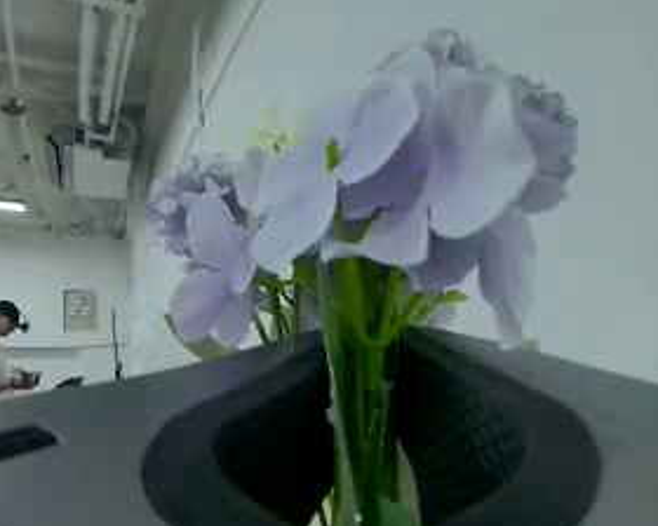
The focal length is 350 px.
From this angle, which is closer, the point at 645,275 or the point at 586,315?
the point at 645,275

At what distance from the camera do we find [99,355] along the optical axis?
5011 millimetres

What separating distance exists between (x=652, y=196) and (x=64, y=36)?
3.540 m

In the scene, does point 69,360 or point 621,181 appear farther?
point 69,360

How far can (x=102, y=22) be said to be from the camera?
1.740m

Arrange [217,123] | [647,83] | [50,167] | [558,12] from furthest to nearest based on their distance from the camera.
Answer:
[50,167] → [217,123] → [558,12] → [647,83]

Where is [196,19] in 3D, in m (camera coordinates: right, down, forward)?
(-0.916, -1.494, 1.874)

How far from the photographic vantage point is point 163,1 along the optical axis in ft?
6.788

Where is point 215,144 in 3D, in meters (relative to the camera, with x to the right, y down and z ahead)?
(-0.480, -0.466, 1.386)

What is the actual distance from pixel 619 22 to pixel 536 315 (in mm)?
323

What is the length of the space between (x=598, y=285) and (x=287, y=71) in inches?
32.82

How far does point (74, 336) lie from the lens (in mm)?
4936

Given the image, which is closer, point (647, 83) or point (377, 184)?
point (377, 184)

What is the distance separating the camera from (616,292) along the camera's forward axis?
11.21 inches

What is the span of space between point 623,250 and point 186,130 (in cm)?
204.7

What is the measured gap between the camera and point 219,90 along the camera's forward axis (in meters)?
1.362

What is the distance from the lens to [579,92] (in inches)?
10.95

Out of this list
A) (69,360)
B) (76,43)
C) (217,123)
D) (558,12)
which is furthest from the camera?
(69,360)

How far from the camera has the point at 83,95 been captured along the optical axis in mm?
2065

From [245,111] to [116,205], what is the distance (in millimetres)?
4268

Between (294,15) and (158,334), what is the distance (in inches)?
42.88

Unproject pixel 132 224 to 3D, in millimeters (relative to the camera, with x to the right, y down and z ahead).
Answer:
(-2595, -395, 4504)

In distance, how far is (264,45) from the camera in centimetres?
96.3
